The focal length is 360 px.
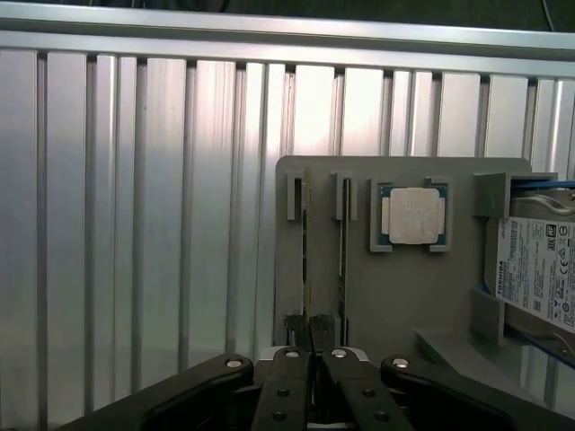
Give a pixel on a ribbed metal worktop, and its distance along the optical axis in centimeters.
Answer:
(134, 224), 29.0 centimeters

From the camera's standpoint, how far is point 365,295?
0.937ft

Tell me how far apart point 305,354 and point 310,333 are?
2.3 cm

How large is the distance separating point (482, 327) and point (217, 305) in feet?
0.693

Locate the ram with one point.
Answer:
[306,259]

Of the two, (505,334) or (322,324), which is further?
(505,334)

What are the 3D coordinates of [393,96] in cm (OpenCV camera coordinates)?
(8.7, -10.1, 28.7)

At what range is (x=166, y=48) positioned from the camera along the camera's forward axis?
0.926 feet

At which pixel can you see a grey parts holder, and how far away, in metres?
[403, 296], 0.287 metres

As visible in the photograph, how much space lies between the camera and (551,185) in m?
0.225

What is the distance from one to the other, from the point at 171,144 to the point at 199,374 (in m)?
0.230

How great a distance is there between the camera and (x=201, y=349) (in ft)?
0.969

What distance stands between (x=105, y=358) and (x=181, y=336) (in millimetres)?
68

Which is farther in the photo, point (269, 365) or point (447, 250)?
point (447, 250)

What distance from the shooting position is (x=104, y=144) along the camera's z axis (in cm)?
28.6

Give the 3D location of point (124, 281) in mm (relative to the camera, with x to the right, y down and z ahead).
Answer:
(-134, 51, 292)

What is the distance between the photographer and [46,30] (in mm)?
281

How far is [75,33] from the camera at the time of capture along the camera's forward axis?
0.927ft

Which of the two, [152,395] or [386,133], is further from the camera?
[386,133]

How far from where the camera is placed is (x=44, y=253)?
0.951 feet

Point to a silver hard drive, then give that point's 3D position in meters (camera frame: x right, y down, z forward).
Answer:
(539,269), at (0.159, 0.031, 0.220)

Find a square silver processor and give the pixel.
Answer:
[411, 216]
